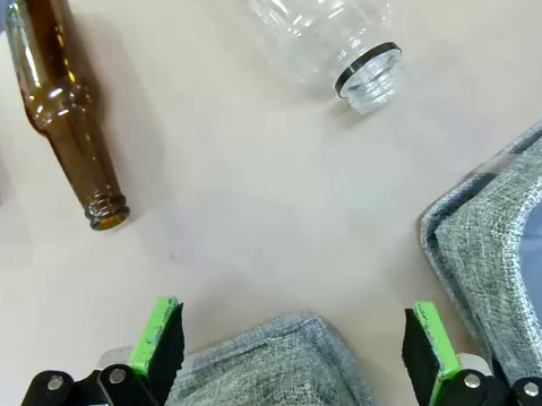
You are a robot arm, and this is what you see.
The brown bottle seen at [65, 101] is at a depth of 227 millimetres.
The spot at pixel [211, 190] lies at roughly 252 millimetres from the camera.
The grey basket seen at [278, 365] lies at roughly 188 millimetres from the camera.
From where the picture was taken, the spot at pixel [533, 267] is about 209 millimetres away.
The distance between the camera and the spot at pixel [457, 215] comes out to 192 millimetres.
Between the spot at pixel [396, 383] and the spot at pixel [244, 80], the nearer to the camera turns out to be the spot at pixel [396, 383].
